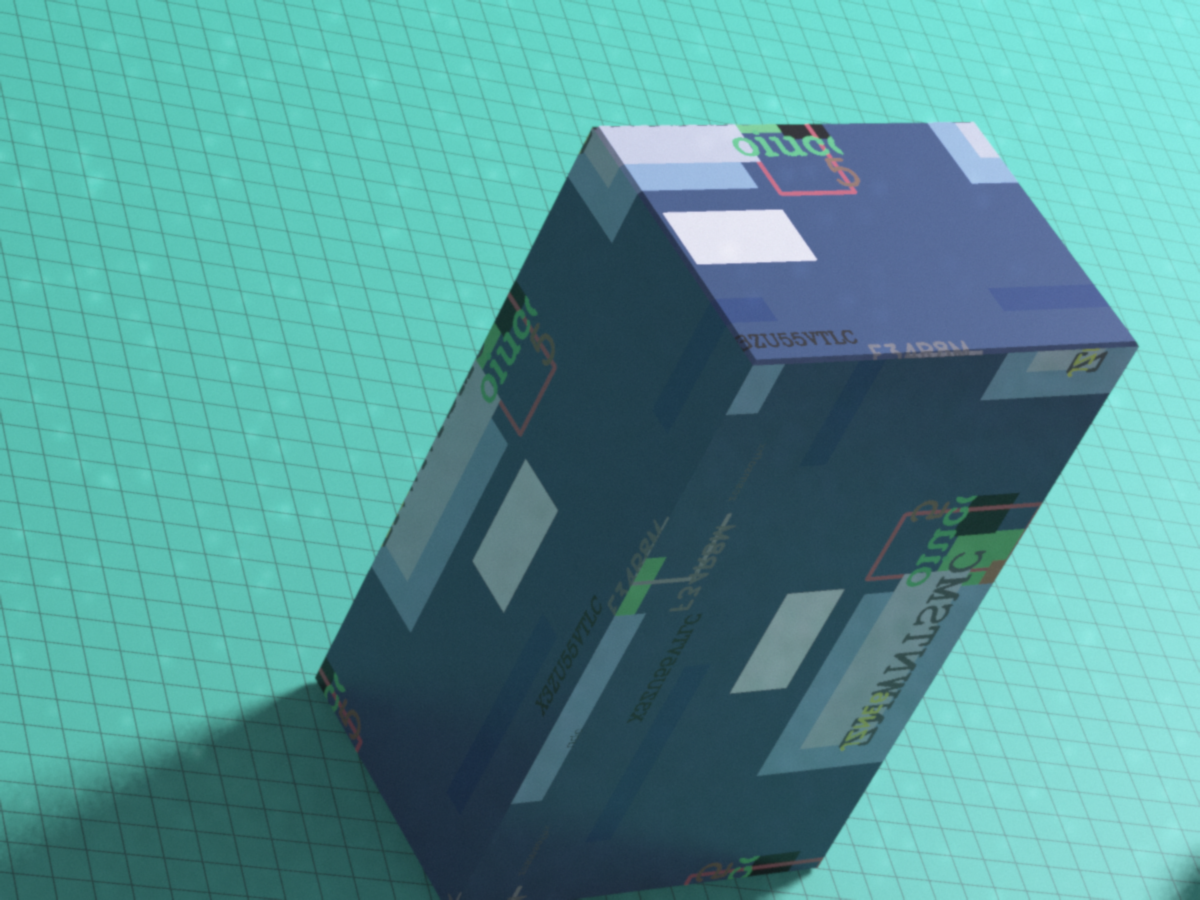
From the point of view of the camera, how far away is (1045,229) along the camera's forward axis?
936 mm

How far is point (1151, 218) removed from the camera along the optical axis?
126.0 centimetres

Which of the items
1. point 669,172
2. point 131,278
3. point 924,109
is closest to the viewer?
point 669,172

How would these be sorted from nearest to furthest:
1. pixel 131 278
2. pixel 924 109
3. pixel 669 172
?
pixel 669 172, pixel 131 278, pixel 924 109

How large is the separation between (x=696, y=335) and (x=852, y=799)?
0.156 metres

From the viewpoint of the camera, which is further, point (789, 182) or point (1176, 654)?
point (1176, 654)

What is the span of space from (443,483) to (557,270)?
2.35 inches

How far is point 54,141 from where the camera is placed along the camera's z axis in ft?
3.592

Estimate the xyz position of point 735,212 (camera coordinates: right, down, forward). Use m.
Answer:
(0.026, -0.045, 0.897)

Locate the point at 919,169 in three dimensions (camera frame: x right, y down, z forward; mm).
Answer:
(63, -56, 934)

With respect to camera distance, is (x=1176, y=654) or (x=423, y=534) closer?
(x=423, y=534)

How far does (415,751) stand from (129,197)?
19.0 cm

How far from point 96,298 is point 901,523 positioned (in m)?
0.222

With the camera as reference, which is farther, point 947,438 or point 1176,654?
point 1176,654

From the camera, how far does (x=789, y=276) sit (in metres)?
0.889

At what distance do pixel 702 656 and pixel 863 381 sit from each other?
7.5 centimetres

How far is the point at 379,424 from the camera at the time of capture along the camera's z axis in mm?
1065

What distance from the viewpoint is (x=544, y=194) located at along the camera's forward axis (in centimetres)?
115.7

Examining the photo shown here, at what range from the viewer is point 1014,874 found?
1036 millimetres

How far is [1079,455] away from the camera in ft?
3.822

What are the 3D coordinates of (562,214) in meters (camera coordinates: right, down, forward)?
(-0.007, -0.046, 0.910)

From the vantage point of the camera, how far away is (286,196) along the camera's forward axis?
1.115 m

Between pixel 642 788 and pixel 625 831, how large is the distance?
1.4 cm
